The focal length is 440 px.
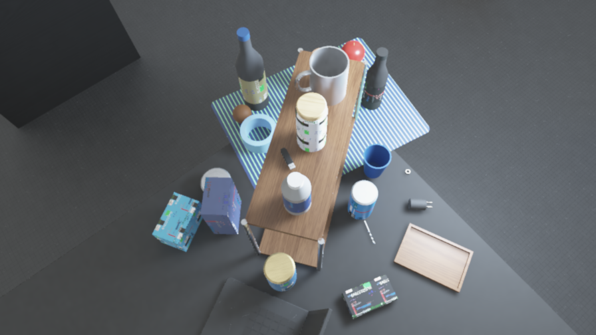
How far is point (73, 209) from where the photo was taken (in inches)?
78.99

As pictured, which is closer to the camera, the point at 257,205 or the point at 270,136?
the point at 257,205

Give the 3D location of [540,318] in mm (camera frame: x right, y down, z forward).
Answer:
(587, 367, 1056)

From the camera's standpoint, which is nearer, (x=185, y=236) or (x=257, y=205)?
(x=257, y=205)

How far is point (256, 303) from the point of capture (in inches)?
42.46

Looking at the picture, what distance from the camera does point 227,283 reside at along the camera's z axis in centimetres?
110.1

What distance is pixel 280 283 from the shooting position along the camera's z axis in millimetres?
1004

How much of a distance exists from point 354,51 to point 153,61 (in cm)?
141.4

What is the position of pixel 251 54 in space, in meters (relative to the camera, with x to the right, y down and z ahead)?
(-0.121, -0.291, 1.126)

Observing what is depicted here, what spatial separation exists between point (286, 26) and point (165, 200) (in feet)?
5.02

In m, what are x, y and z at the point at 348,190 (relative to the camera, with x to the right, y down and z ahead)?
(0.139, 0.064, 1.210)

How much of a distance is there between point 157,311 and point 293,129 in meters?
0.57

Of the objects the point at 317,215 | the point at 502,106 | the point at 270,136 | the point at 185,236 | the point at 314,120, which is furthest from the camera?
the point at 502,106

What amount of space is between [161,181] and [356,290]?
1.28 m

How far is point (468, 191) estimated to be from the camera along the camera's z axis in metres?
1.99

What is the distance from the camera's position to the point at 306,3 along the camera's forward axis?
249.6 cm

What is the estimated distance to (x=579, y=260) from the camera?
1843mm

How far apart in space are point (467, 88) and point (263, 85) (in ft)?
4.56

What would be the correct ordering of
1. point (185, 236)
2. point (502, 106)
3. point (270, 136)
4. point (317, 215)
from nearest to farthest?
point (317, 215), point (185, 236), point (270, 136), point (502, 106)

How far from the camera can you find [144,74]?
231.7 centimetres

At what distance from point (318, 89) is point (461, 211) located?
1.25 m

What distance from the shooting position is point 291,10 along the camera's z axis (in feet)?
8.13
